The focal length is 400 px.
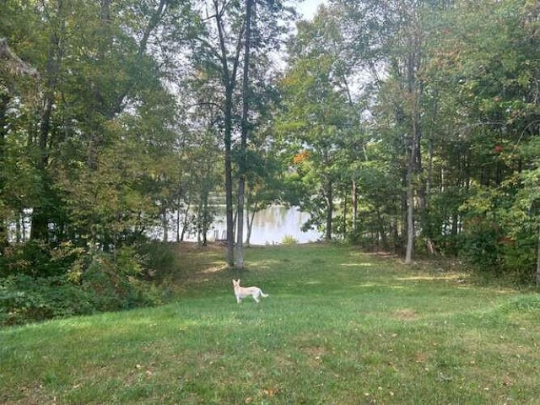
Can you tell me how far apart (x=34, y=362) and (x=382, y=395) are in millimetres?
3810

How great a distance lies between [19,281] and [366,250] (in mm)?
18556

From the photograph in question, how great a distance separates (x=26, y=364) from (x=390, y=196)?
18961mm

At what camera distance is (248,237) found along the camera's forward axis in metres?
27.9

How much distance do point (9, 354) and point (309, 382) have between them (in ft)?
11.8

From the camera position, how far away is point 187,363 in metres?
4.45

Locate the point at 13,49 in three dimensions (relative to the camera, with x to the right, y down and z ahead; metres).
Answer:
(-6.76, -4.04, 10.66)

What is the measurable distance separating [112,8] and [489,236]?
1465cm

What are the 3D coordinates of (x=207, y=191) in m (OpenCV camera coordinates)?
(-3.23, -0.59, 21.03)

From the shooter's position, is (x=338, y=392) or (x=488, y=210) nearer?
(x=338, y=392)

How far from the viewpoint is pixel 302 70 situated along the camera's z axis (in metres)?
21.7

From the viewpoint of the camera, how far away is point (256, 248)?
26.2 m

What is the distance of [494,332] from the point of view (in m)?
5.71

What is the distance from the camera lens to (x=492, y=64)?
11539 mm

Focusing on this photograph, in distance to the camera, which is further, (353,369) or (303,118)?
(303,118)

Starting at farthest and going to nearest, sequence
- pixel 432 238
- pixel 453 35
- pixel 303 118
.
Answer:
pixel 303 118, pixel 432 238, pixel 453 35

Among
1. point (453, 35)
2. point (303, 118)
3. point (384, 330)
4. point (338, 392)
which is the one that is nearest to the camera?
point (338, 392)

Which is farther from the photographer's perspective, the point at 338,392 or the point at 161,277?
the point at 161,277

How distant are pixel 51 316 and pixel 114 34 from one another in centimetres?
846

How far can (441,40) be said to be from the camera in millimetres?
12859

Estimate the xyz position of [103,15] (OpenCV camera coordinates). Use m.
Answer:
(-5.16, -5.79, 12.51)

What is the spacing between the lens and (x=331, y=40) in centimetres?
1941

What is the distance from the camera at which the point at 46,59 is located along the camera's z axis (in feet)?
38.3
